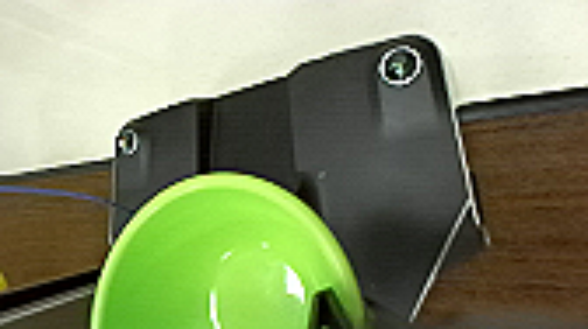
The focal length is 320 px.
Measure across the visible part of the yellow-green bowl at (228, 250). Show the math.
Physical size ~ 10.4 cm
Edge pixels: (113, 250), (341, 250)
Apparent size = 341 - 113 = 228 px
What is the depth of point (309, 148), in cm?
48.3
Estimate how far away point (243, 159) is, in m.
0.581
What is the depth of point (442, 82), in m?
0.421
